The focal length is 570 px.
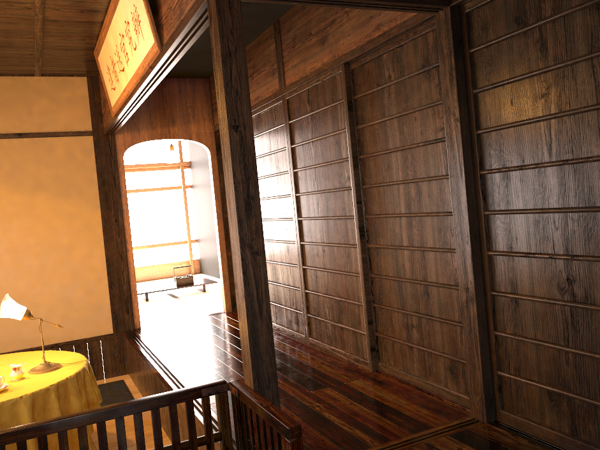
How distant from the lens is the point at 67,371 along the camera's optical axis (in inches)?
135

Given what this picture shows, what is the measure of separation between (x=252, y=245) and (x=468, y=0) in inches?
60.2

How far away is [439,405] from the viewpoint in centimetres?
302

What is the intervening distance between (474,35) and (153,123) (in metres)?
4.03

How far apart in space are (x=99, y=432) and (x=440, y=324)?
185cm

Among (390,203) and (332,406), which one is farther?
(390,203)

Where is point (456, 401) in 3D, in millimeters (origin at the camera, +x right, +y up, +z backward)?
(829, -938, -3017)

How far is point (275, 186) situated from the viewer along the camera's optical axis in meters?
4.86

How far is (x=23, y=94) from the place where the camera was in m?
5.39

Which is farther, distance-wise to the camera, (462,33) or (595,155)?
(462,33)

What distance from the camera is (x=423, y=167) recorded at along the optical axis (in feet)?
10.1

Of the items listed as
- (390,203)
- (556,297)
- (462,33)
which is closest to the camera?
(556,297)

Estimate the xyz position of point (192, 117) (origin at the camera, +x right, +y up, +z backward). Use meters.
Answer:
(-1.16, 1.16, -6.08)

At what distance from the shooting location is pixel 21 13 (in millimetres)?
3831

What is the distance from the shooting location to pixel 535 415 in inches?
100

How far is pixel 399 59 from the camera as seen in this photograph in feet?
10.4

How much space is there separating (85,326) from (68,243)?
839 millimetres

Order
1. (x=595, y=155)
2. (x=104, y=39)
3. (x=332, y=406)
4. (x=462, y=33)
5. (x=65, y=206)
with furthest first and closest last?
(x=65, y=206), (x=104, y=39), (x=332, y=406), (x=462, y=33), (x=595, y=155)

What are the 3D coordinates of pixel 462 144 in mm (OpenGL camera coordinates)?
(775, 385, -2688)

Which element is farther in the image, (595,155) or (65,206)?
(65,206)

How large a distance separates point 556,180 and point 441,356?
1245mm

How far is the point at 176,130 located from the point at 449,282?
3909mm

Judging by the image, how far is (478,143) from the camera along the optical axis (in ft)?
8.78
